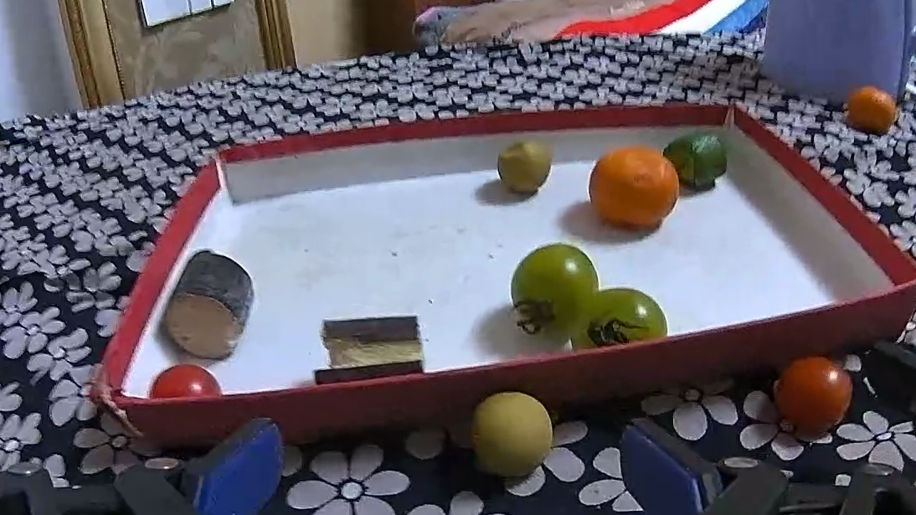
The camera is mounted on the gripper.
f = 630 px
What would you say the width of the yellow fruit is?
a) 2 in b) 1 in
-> b
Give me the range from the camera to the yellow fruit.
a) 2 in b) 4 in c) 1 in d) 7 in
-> d
